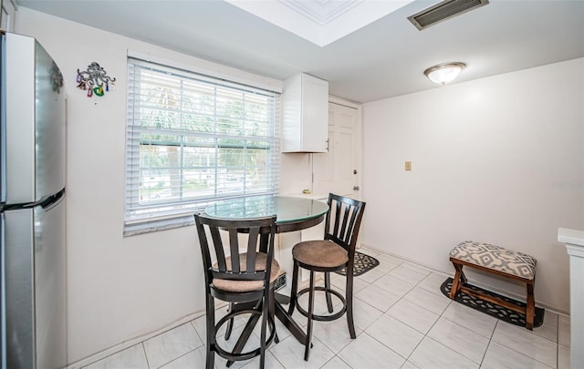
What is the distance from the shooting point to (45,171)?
3.06 ft

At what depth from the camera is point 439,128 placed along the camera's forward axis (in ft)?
9.41

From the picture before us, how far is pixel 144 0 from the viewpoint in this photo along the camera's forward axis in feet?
4.46

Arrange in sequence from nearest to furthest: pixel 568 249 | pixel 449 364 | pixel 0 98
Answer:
pixel 0 98 → pixel 568 249 → pixel 449 364

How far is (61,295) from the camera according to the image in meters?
1.33

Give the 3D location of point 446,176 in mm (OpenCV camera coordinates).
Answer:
(1874, -100, 2836)

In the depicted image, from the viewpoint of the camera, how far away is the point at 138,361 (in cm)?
161

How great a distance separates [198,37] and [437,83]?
7.99 ft

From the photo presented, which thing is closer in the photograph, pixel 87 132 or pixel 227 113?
pixel 87 132

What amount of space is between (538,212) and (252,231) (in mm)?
2767

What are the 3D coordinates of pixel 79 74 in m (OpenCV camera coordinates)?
(-1.39, -0.72, 1.53)

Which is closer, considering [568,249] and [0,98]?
[0,98]

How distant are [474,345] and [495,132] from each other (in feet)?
6.68

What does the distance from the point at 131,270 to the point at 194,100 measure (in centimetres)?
145

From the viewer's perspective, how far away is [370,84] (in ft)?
9.08

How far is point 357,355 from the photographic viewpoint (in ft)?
5.43

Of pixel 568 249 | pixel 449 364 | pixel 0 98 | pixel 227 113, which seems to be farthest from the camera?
pixel 227 113

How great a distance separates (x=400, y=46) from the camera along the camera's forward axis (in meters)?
1.85

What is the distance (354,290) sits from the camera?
8.24ft

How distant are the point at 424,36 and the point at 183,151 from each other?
81.9 inches

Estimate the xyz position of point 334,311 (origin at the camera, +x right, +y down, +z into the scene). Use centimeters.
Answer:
(38, 115, 212)

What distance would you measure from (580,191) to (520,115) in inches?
32.9

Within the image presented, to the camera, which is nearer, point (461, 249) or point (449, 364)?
point (449, 364)
